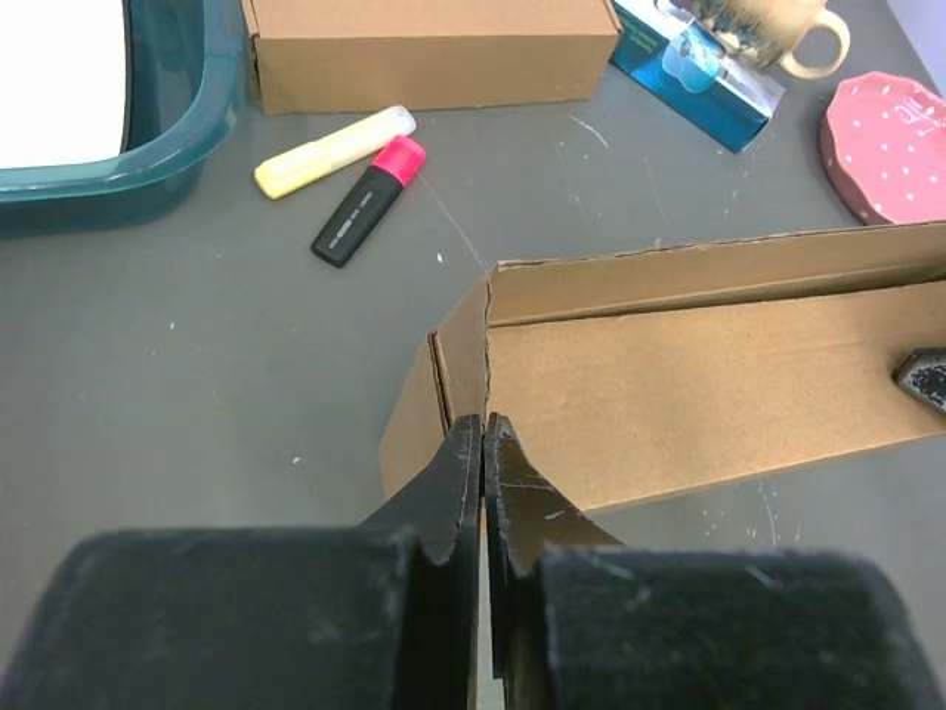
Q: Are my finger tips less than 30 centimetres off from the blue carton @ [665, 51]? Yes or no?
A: no
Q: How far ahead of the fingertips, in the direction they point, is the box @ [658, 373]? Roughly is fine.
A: 4 centimetres
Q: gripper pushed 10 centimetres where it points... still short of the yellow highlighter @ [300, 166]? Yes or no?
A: yes
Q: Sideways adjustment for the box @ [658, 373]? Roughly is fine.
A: right by 6 centimetres
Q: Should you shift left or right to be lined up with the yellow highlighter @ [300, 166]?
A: left
